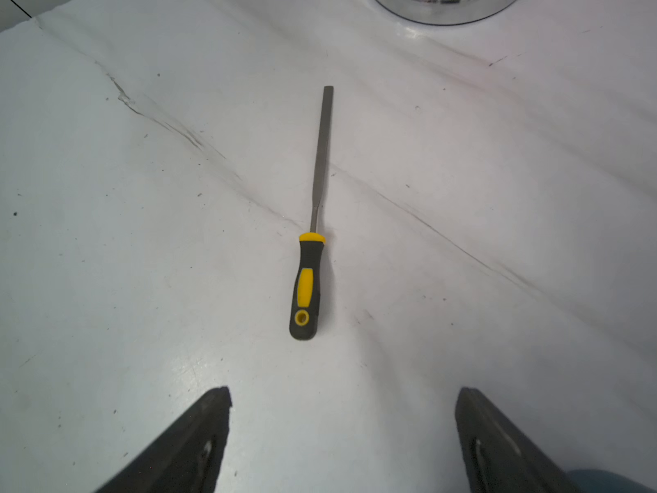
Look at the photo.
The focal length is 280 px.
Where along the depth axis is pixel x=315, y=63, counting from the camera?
23.1 cm
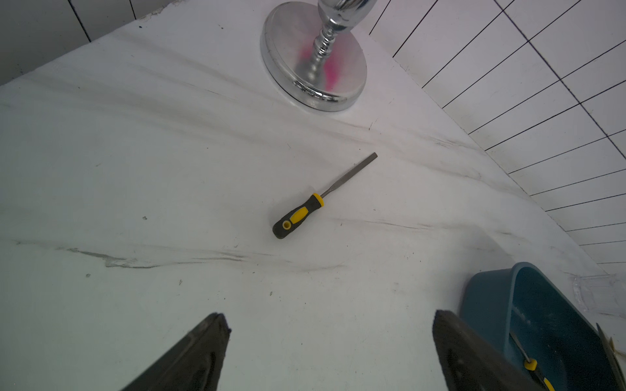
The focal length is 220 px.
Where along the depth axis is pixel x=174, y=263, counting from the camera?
17.5 cm
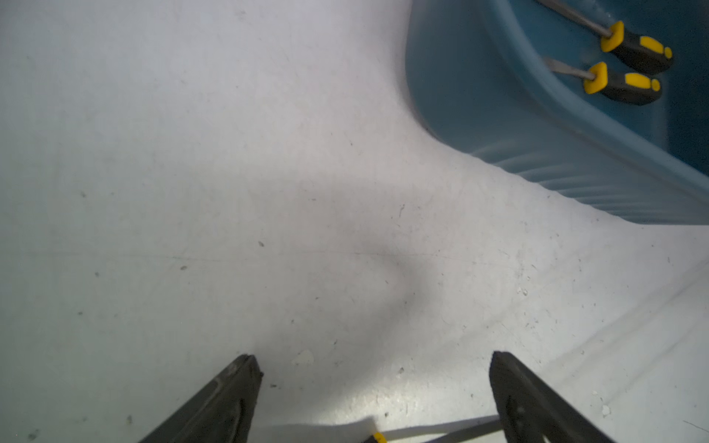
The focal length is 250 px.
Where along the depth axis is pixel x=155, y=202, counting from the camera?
9.0 cm
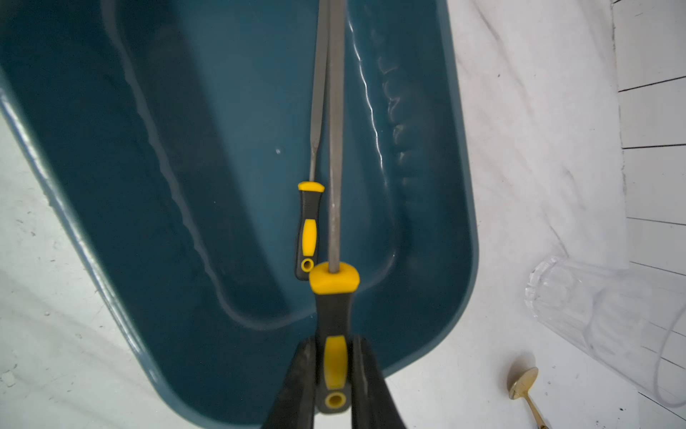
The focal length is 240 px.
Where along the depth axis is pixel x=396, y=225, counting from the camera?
18.0 cm
